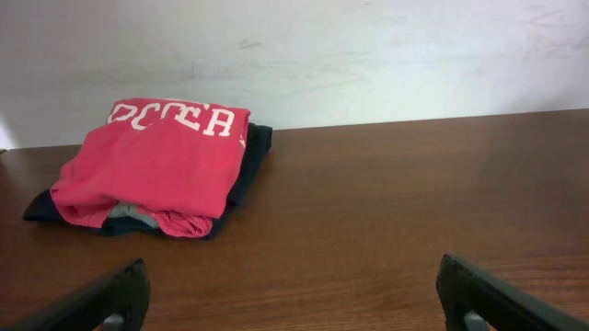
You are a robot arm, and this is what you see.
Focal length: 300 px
Q: If the robot picked up the dark garment near [41, 211], would it need to carry it left or right to reach the red fabric near [156, 162]?
A: Right.
Q: From what you can see, is the red fabric near [156, 162] narrow enough to fit between fingers opened to 10 cm? Reply YES or NO.
A: NO.
